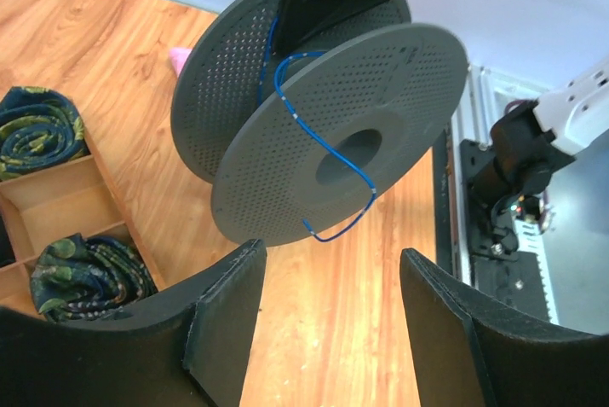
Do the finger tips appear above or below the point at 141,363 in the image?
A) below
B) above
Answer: B) above
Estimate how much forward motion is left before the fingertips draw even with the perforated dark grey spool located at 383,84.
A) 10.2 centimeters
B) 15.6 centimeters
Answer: A) 10.2 centimeters
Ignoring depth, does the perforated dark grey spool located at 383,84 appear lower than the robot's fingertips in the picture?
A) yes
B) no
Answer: B) no
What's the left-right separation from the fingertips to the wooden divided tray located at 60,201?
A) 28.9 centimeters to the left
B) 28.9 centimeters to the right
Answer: A) 28.9 centimeters to the left
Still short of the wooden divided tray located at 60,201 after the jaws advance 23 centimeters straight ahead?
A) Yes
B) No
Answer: B) No
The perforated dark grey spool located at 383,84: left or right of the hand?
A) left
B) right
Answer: B) right
